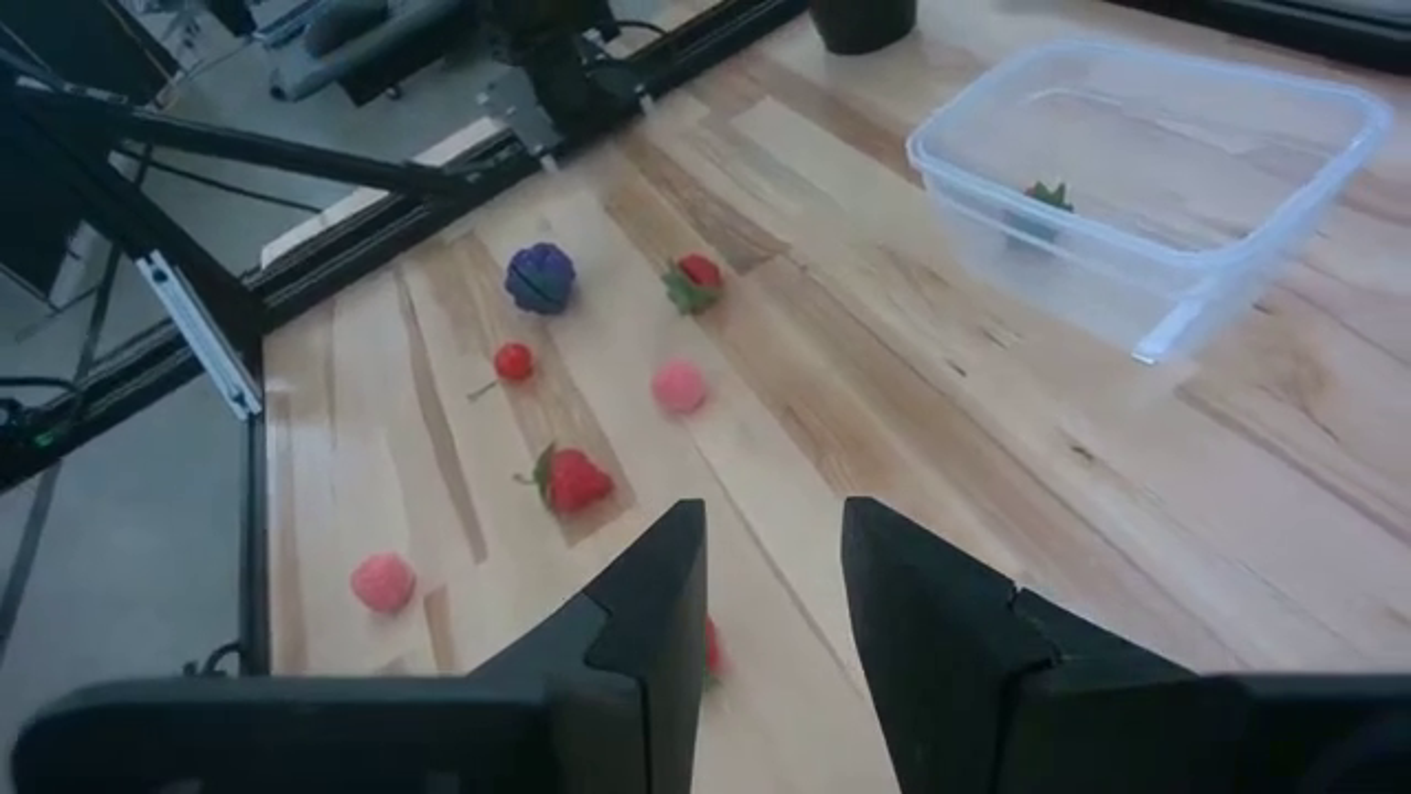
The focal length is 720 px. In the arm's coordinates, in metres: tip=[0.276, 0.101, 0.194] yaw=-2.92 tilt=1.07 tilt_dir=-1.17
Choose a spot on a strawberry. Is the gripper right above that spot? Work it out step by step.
Strawberry: at (576, 484)
Where the gripper would land: (912, 793)
Error right in the picture ≈ -0.152 m
Error up in the picture ≈ 0.158 m
Picture right, in the arm's axes = (cos(yaw), sin(yaw)) = (cos(-2.92), sin(-2.92)) = (-0.976, -0.220)
Picture up, in the arm's axes = (-sin(yaw), cos(yaw)) = (0.220, -0.976)
Move = error right × picture right + error up × picture up = -0.152 × (-0.976, -0.220) + 0.158 × (0.220, -0.976) = (0.183, -0.121) m
Target = tip + move = (0.276, 0.101) + (0.183, -0.121) = (0.459, -0.020) m
Length of the move = √(0.183² + (-0.121)²) = 0.219 m
Lined up (within 0.02 m)? 0.219 ≥ 0.02, so no
